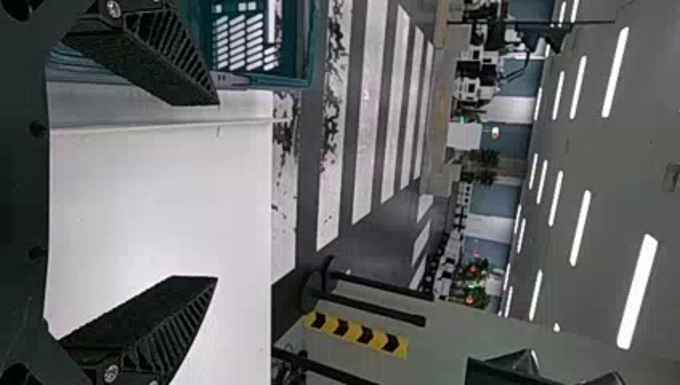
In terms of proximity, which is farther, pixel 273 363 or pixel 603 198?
pixel 603 198

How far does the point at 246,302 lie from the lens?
24.87 inches

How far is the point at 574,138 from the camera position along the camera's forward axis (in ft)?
22.49

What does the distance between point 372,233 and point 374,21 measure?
2238 mm

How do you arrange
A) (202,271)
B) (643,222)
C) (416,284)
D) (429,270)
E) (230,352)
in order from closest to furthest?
(202,271) → (230,352) → (643,222) → (416,284) → (429,270)

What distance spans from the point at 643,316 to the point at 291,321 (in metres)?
3.29

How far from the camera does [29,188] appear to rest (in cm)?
12.1

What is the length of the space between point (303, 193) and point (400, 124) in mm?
2510

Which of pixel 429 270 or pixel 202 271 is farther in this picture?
pixel 429 270

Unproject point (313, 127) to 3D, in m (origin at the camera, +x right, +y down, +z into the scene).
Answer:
(-0.181, -0.432, 2.371)

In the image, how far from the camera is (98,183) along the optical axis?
363mm

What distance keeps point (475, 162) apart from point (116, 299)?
46.234 feet

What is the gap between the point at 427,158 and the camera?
21.655ft

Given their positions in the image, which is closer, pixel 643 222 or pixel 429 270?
pixel 643 222

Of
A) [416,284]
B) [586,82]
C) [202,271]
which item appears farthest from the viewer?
[416,284]

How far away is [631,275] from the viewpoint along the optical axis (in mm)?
3620

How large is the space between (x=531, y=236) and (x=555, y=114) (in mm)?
3371

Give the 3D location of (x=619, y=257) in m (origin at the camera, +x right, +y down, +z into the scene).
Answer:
(3.200, 0.763, 3.942)

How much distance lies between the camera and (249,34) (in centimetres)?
43.6

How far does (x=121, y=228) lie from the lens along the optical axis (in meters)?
0.39

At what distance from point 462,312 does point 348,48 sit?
7.663 feet

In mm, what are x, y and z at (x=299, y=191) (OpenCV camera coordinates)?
(-272, 5, 2311)

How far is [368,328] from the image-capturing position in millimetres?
2518
